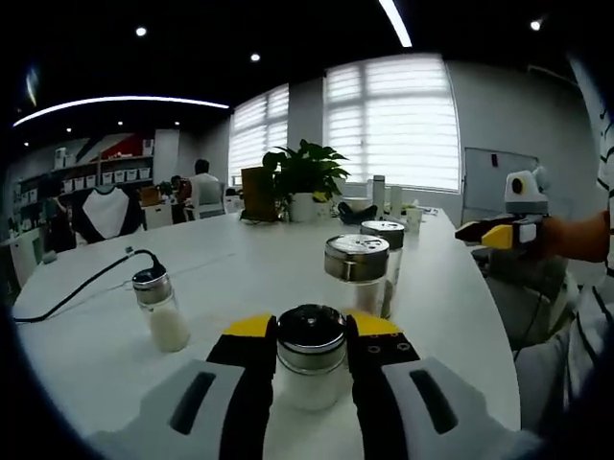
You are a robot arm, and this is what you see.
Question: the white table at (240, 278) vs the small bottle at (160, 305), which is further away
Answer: white table

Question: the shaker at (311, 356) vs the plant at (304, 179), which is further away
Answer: plant

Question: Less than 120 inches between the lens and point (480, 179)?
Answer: Yes.

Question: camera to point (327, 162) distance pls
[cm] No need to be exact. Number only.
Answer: 82

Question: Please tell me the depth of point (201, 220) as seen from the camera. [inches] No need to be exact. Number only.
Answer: 37

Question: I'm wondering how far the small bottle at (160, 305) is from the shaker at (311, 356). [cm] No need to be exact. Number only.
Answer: 16

